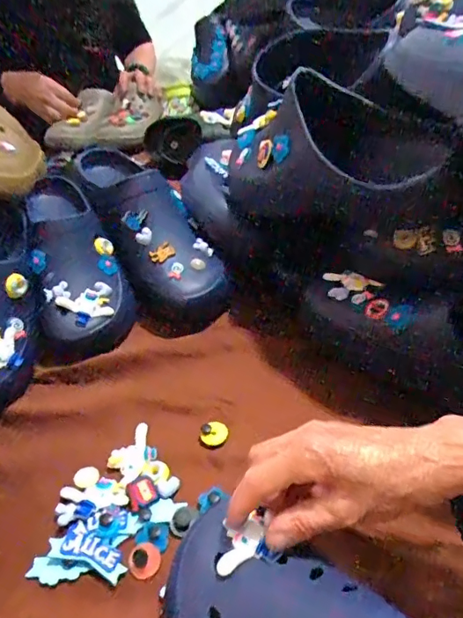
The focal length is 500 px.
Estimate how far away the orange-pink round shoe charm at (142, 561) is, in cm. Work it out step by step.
Endpoints: (144, 542), (144, 581)
True size ≈ 2.9 cm
Size in pixels = 581 - 542 = 39 px
Depth = focal length * true size / size in pixels = 500 * 2.9 / 39 = 37.2 cm
